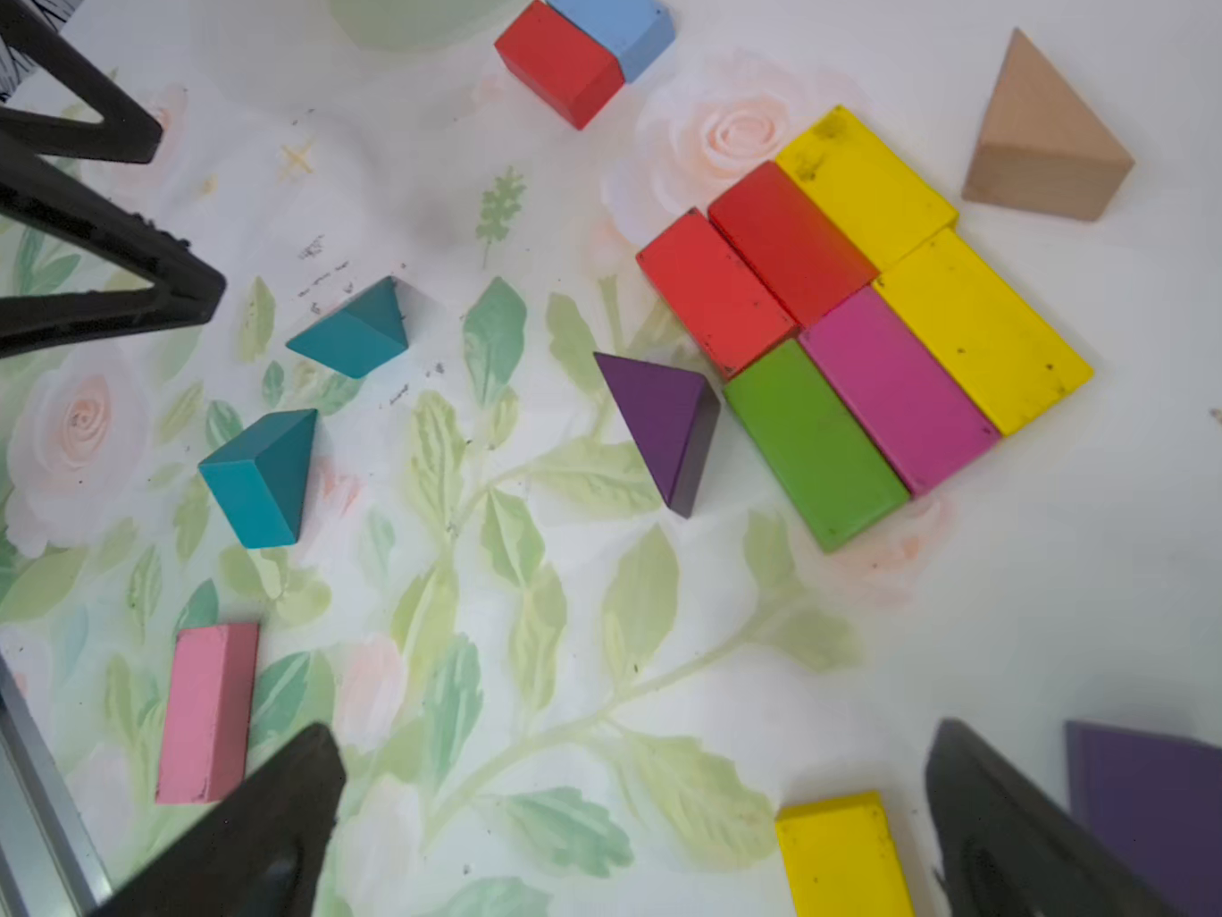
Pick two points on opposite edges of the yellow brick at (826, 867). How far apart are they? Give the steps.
Physical span ≈ 2.9 cm
Edge pixels: (788, 877), (896, 850)
Apparent span = √((896 − 788)² + (877 − 850)²) = 111 px
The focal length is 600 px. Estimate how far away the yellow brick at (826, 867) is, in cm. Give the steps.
Depth = focal length × physical span ÷ apparent span = 600 × 2.9 ÷ 111 = 15.7 cm
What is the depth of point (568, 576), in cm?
21.9
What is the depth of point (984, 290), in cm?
18.7
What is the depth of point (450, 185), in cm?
29.0
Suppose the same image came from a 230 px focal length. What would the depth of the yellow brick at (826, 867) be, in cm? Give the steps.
Depth = focal length × physical span ÷ apparent span = 230 × 2.9 ÷ 111 = 6.0 cm
